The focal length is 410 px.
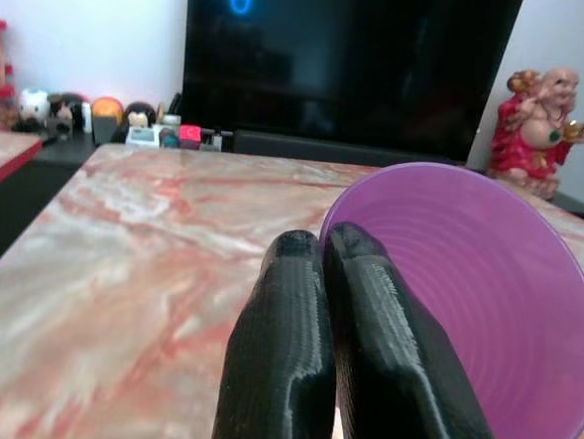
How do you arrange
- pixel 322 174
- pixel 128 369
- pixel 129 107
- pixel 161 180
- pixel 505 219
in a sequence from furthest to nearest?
pixel 129 107 > pixel 322 174 > pixel 161 180 > pixel 128 369 > pixel 505 219

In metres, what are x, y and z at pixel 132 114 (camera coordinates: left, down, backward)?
(0.529, -0.346, -1.311)

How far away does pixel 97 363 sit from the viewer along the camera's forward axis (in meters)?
0.271

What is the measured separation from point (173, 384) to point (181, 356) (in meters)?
0.027

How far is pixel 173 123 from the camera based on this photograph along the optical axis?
1.348m

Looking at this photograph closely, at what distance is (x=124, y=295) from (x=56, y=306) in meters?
0.051

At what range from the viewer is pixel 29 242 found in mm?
394

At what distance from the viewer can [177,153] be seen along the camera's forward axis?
75.8cm

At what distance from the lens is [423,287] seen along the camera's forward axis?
148 millimetres

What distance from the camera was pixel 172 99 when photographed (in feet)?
4.697

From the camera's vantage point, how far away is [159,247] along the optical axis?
0.421m

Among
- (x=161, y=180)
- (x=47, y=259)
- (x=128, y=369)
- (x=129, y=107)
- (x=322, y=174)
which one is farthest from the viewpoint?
(x=129, y=107)

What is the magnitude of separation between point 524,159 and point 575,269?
1.593 metres

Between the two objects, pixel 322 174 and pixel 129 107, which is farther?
pixel 129 107

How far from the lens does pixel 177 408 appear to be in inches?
9.75

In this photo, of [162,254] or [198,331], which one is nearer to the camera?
[198,331]

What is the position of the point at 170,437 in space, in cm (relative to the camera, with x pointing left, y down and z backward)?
(7.1, 12.6, -23.0)

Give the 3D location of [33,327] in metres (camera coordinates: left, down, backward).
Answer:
(0.192, 0.080, -0.292)

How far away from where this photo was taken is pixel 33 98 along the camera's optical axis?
4.126ft

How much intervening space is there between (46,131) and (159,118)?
1.139 ft

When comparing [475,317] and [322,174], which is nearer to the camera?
[475,317]

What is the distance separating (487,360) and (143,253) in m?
0.351
